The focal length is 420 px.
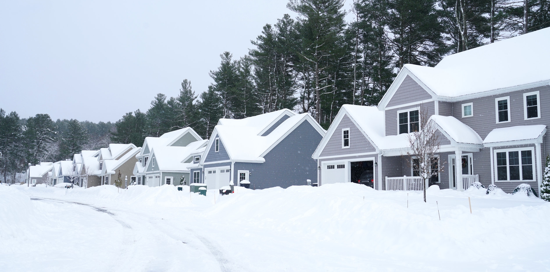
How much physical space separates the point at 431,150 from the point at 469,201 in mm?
5775

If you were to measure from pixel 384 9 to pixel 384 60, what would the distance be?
5220 mm

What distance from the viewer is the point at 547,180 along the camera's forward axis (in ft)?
54.1

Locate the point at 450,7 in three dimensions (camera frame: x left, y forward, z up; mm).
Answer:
(-16939, 40125, 12359)

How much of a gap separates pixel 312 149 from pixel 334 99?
1098cm

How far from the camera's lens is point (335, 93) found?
155 ft

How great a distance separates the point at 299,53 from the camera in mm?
46031

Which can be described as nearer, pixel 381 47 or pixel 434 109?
pixel 434 109

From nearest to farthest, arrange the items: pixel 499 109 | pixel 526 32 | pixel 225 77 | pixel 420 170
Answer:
pixel 420 170 < pixel 499 109 < pixel 526 32 < pixel 225 77

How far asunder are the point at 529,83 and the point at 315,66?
2756 cm

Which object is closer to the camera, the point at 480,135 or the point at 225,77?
the point at 480,135

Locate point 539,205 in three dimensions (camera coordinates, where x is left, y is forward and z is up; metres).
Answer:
(-8.64, 13.60, -2.26)

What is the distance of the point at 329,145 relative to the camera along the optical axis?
2956 cm

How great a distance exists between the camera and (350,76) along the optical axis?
155ft

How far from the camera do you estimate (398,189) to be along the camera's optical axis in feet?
78.9

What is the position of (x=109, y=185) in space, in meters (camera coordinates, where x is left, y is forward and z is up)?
(19.55, 49.31, -5.82)

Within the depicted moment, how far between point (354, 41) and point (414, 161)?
26.6 metres

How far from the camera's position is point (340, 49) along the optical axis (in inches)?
1740

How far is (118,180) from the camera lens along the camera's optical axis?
59281 millimetres

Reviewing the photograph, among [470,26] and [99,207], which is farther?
[470,26]

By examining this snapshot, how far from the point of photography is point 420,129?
18.8 metres

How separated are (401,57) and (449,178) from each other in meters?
21.4

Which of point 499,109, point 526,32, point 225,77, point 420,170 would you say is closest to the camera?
point 420,170
